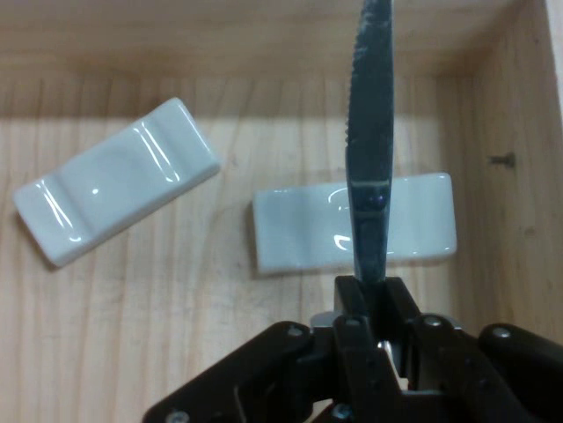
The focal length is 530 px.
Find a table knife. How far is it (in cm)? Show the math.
Pixel: (369, 132)
Opposite edges: (347, 141), (393, 143)
Size in the image = sqrt((393 - 347)**2 + (143 - 141)**2) = 46 px
Actual size ~ 1.4 cm
Distance from the camera = focal length * actual size / size in the image = 530 * 1.4 / 46 = 16.1 cm
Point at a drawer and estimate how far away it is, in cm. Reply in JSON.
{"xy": [131, 335], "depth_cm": 29.3}
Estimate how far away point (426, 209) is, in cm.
28.8
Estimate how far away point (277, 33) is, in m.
0.286
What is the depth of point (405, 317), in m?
0.145
